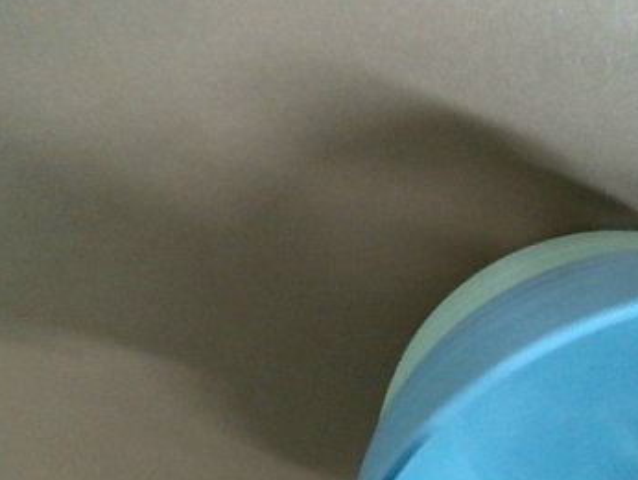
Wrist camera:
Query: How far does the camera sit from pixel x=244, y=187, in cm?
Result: 20
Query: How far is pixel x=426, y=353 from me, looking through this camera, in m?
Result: 0.16
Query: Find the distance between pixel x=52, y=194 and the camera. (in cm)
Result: 20
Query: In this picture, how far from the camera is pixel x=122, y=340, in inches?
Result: 9
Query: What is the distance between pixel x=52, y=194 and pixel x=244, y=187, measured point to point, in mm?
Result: 51
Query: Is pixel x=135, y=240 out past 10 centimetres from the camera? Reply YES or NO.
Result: YES.
